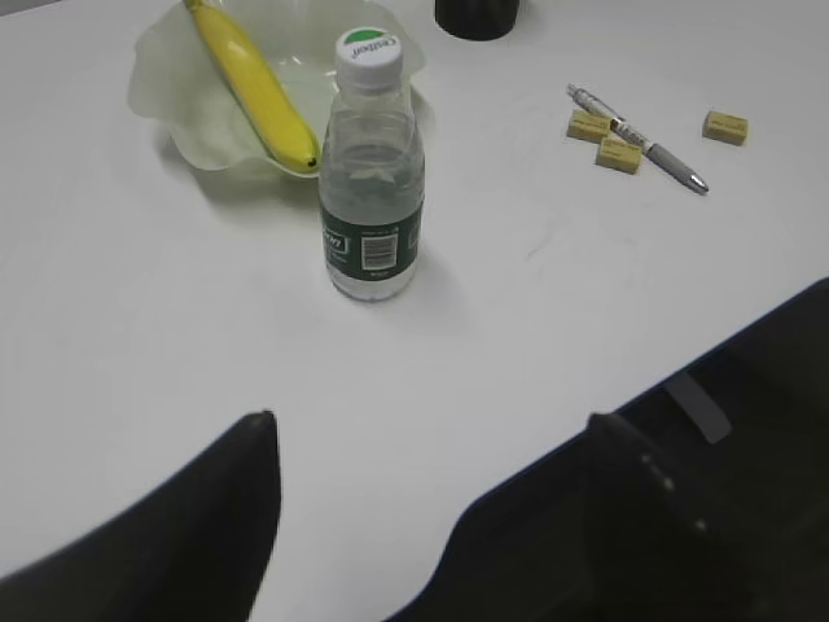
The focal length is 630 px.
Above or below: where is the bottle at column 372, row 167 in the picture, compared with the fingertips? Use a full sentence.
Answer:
In the picture, the bottle at column 372, row 167 is above the fingertips.
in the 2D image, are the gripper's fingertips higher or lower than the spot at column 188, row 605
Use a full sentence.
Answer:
In the 2D image, the gripper's fingertips appear higher than the spot at column 188, row 605.
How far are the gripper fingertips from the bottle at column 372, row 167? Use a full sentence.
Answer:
The distance separating the bottle at column 372, row 167 from the fingertips is 0.229 m.
